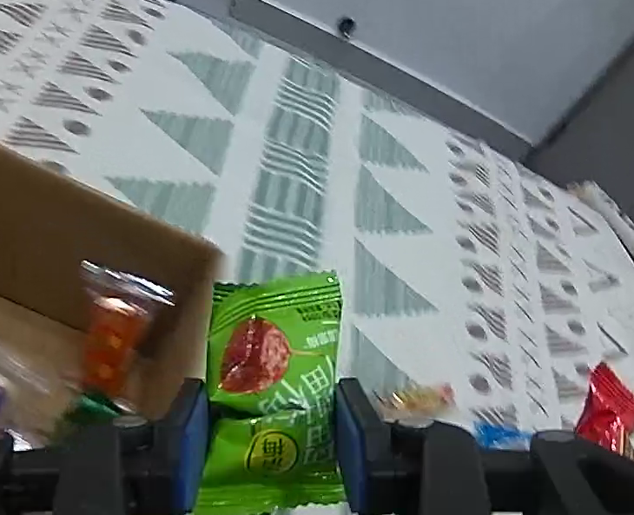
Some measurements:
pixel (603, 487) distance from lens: 86 millimetres.
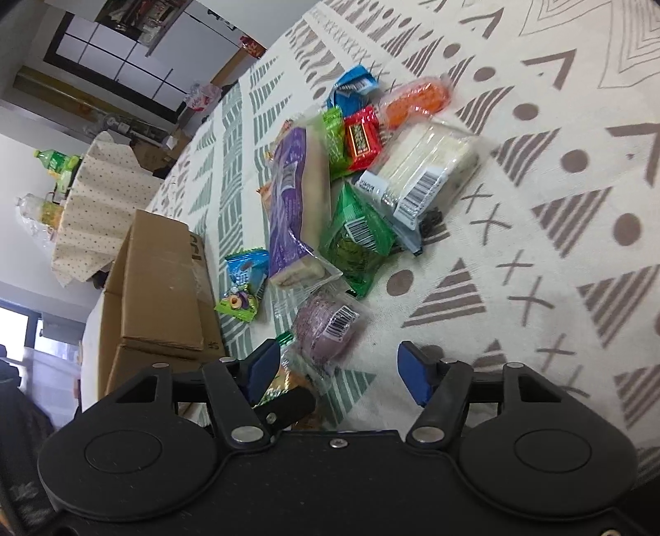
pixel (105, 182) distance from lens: 780 millimetres.
